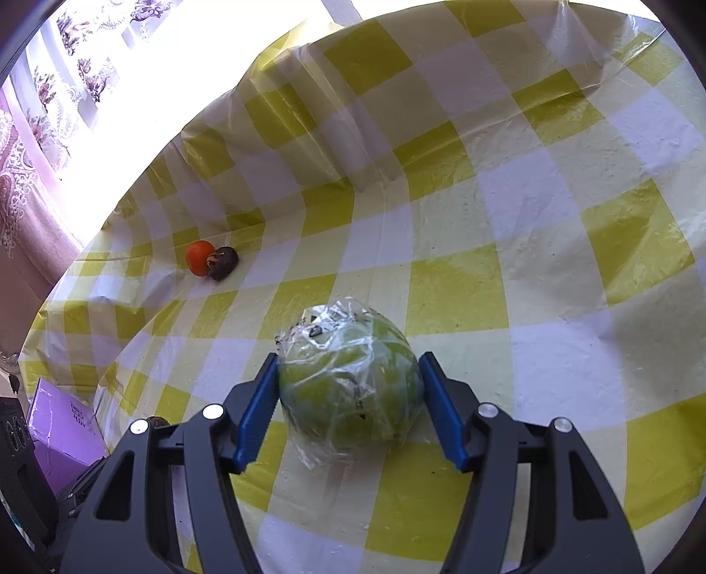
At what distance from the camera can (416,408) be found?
10.0 centimetres

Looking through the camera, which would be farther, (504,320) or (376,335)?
(504,320)

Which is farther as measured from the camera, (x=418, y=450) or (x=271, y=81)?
(x=271, y=81)

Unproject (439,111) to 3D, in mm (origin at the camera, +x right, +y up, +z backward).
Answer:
(69, 143, -174)

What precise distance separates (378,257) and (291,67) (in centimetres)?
19.0

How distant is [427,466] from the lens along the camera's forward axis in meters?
0.096

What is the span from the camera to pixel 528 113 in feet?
0.442

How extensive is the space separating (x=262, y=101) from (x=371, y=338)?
23.2cm

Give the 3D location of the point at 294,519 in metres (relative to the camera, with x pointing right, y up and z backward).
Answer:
(-0.029, -0.113, -0.098)

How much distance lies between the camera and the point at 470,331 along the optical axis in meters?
0.128

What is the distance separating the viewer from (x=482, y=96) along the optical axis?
15.1 centimetres

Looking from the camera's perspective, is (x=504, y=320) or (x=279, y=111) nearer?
(x=504, y=320)

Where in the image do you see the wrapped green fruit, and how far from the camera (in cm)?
[348, 389], 8.8 cm

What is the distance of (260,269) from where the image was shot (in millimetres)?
260

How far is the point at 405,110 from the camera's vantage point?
0.184 metres

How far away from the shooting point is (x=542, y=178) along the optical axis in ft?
0.420

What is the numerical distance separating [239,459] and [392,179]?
0.227 meters
